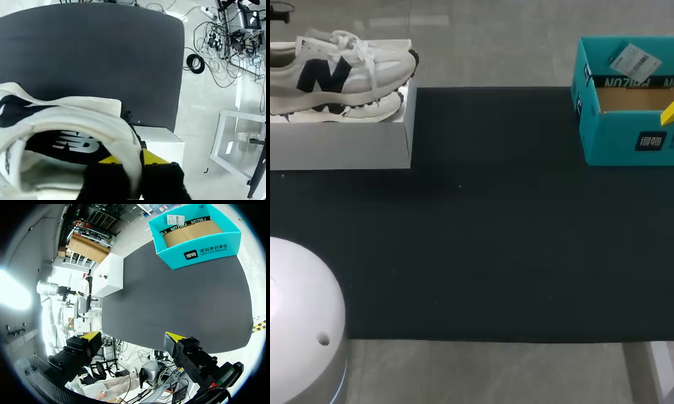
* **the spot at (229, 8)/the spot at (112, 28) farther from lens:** The spot at (229, 8)
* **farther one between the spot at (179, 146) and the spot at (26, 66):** The spot at (26, 66)
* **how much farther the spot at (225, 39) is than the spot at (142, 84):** 31.5 in
